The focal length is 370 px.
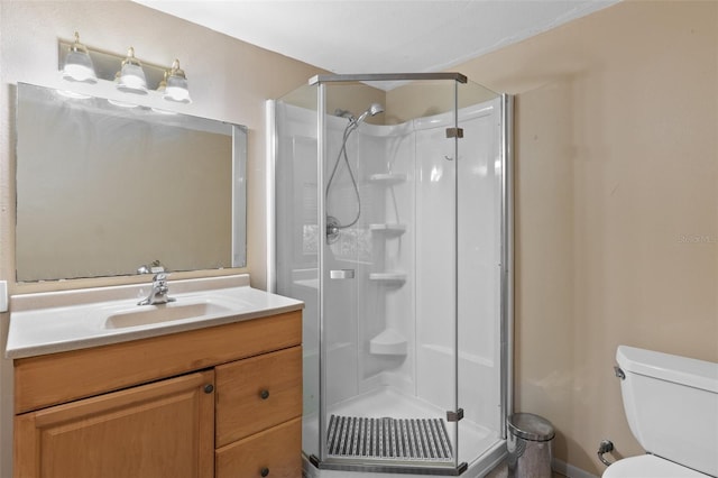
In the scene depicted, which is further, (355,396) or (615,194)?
(355,396)

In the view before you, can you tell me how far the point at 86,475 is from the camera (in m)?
1.08

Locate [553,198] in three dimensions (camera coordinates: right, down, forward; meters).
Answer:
(1.00, -0.21, 1.90)

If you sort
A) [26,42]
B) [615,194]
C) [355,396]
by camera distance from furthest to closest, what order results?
[355,396], [615,194], [26,42]

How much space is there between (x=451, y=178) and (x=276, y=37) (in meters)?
1.20

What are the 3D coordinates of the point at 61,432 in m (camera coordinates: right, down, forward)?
(-0.83, 0.54, 1.04)

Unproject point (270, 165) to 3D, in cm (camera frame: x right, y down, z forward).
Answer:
(-49, -41, 208)

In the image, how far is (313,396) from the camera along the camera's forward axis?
1.84 meters

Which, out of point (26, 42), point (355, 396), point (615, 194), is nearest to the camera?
point (26, 42)

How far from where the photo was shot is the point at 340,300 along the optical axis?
1.93 meters

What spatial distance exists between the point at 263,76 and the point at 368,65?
26.8 inches

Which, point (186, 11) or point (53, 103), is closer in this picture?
point (53, 103)

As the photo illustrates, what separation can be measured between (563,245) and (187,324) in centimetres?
174

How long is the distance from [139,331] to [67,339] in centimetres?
18

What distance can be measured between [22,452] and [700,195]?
241cm

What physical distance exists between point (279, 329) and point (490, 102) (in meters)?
1.61

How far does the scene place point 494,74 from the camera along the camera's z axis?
2141 mm

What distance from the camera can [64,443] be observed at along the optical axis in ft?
3.43

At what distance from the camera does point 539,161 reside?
6.42ft

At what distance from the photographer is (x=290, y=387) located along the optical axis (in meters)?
1.53

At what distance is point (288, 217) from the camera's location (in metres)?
2.00

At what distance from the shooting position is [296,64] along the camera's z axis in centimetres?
223

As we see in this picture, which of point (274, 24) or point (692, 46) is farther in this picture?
point (274, 24)
